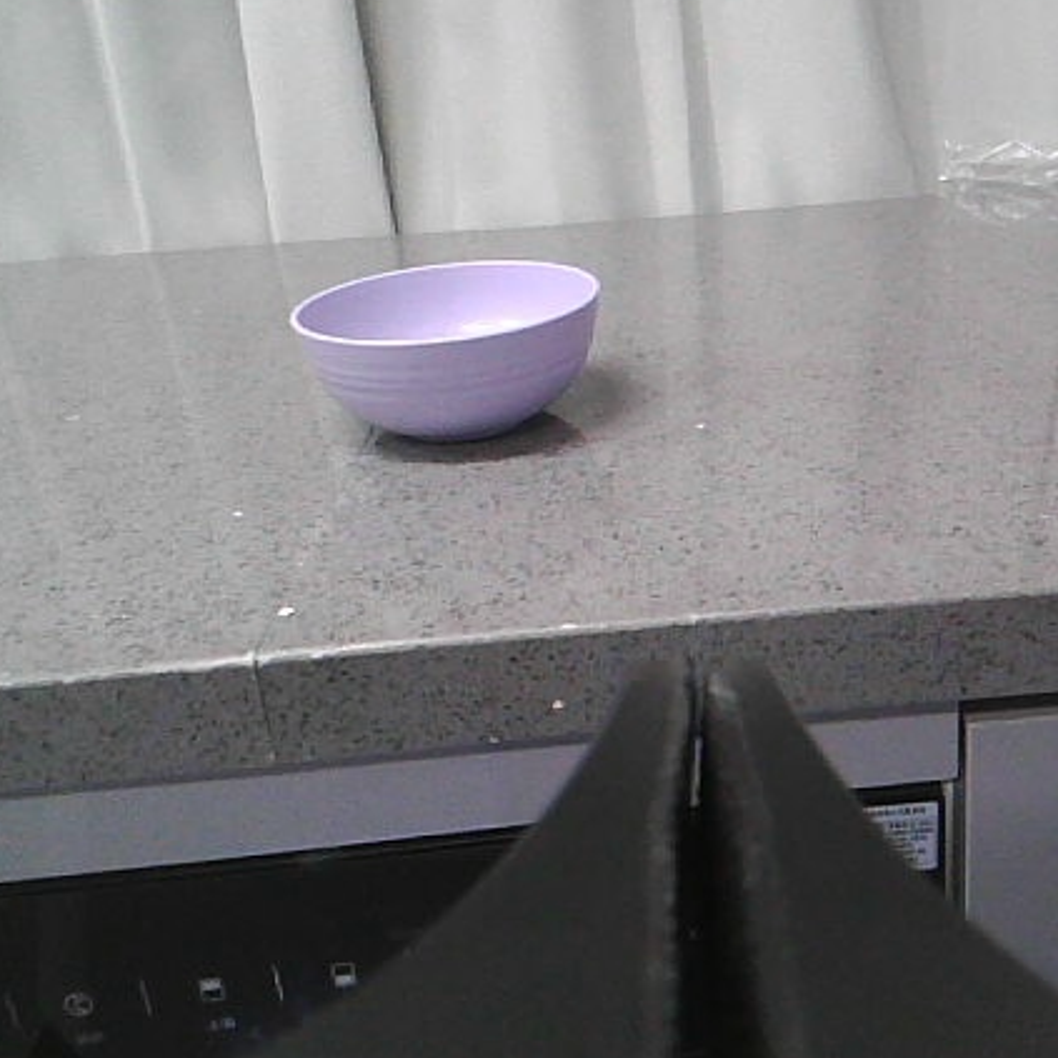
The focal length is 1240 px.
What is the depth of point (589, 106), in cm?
96.3
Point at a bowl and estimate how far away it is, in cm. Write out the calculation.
Position in the image: (443, 353)
Edges: (306, 350), (586, 350)
Span in pixels = 586 − 306 = 280 px
Physical span ≈ 11.5 cm
Depth = focal length × physical span ÷ span in pixels = 1240 × 11.5 ÷ 280 = 50.9 cm
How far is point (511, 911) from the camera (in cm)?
7.5
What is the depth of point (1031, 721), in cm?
43.2
